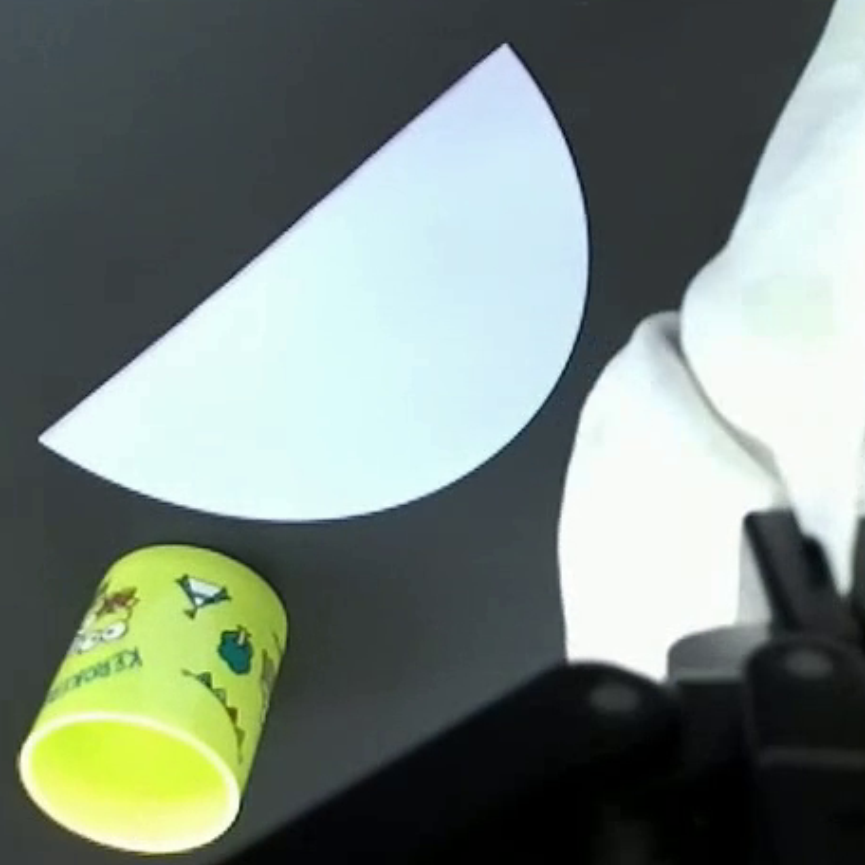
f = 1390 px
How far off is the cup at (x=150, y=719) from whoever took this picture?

20.8 in.

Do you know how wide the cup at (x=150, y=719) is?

3.3 in.

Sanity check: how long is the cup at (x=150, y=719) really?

5.0 in.

